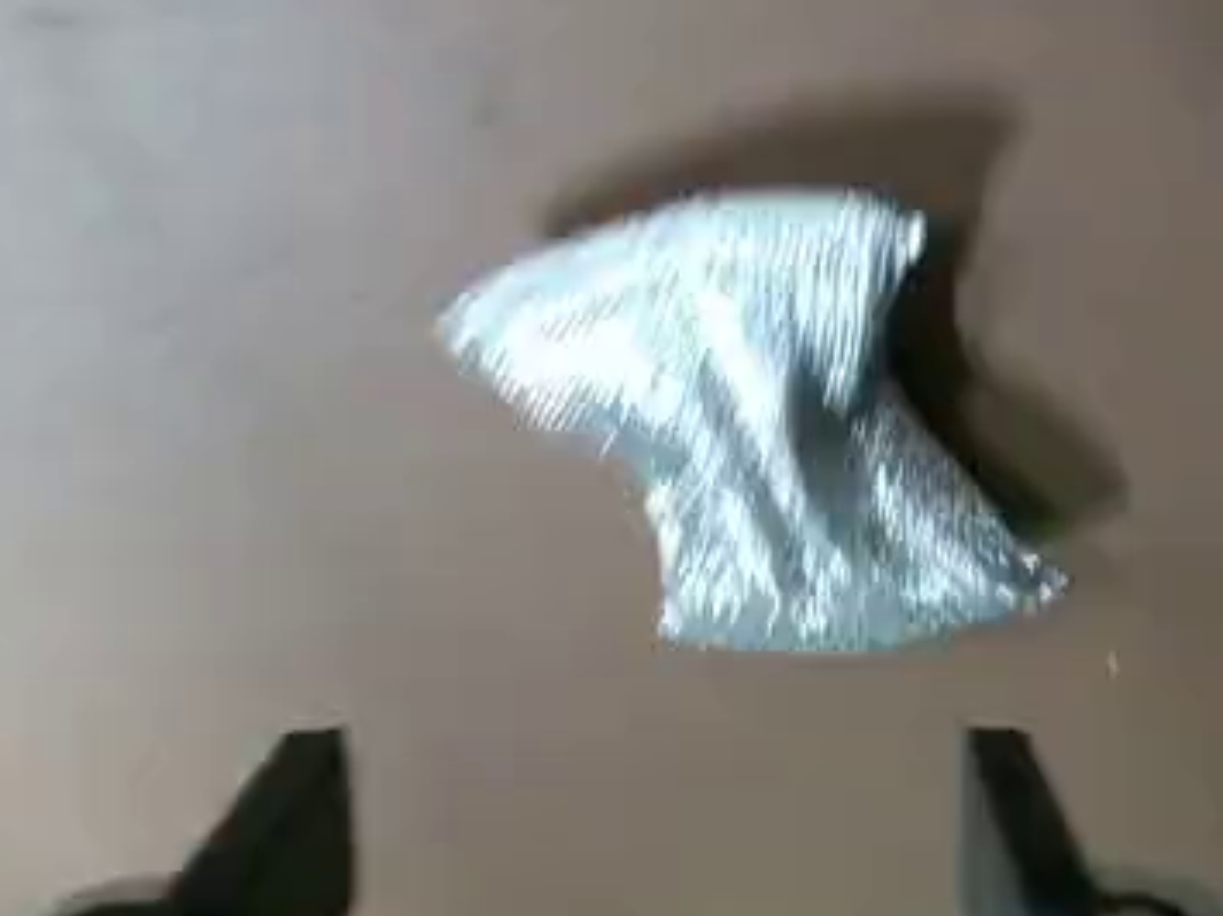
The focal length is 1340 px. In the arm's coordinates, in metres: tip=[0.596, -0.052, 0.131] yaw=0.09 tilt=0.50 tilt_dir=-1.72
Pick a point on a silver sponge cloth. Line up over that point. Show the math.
Silver sponge cloth: at (752, 435)
Where the gripper would land: (770, 255)
Offset right in the image ≈ -0.003 m
Offset up in the image ≈ -0.040 m
Image right, in the arm's axes = (cos(yaw), sin(yaw)) = (cos(0.09), sin(0.09)) = (0.996, 0.090)
Image up, in the arm's axes = (-sin(yaw), cos(yaw)) = (-0.090, 0.996)
Move = offset right · image right + offset up · image up = -0.003 · (0.996, 0.090) + (-0.040) · (-0.090, 0.996) = (0.001, -0.040) m
New position = tip + move = (0.596, -0.052) + (0.001, -0.040) = (0.597, -0.092) m
Length of the move = √(0.001² + (-0.040)²) = 0.040 m
Lined up already (within 0.02 m)? 0.040 ≥ 0.02, so no
